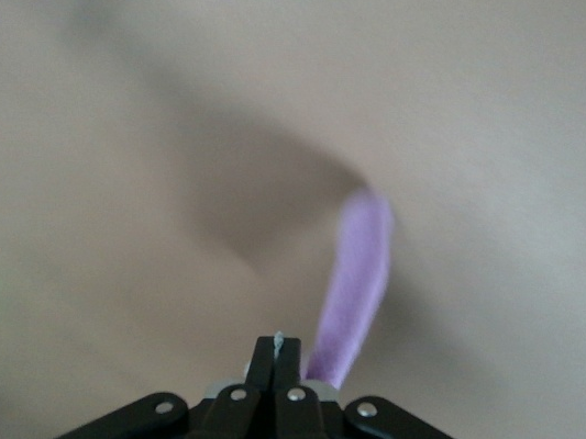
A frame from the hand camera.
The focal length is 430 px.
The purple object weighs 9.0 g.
(1) Which is farther out, point <452, 427> or point <163, 186>?
Solution: point <452, 427>
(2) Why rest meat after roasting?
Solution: Resting helps the meat keep its juices when it is cut.
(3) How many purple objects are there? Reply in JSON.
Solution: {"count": 1}
(4) Estimate the true distance between point <463, 222> and the spot at <354, 279>. In millimeters, please. Number only.
Solution: 127
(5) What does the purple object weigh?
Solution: The purple object weighs 9.0 g.
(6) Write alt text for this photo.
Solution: A black gripper near a curved, fuzzy purple object against a plain pale surface.
(7) Give me the depth of the spot at <354, 279>. In millimeters, please. Number only.
Solution: 449
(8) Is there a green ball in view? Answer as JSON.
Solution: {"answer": "no"}
(9) Does point <463, 222> lie farther from the camera than point <367, 362>? Return a boolean.
Solution: False
